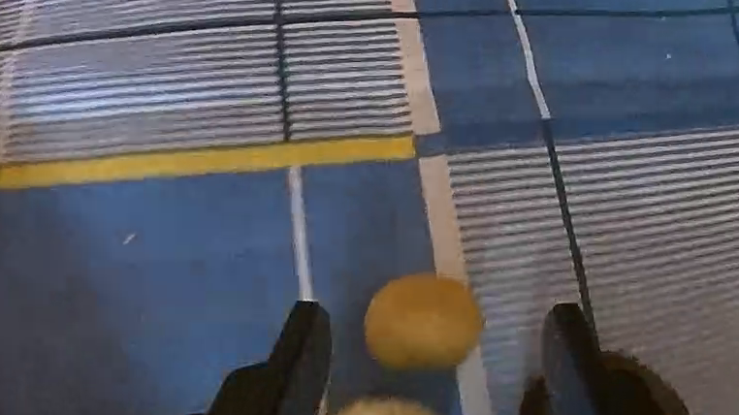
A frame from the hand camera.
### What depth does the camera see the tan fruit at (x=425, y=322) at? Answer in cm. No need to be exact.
Roughly 14 centimetres from the viewpoint.

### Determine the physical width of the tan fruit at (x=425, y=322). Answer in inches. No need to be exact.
Somewhere near 1 inch.

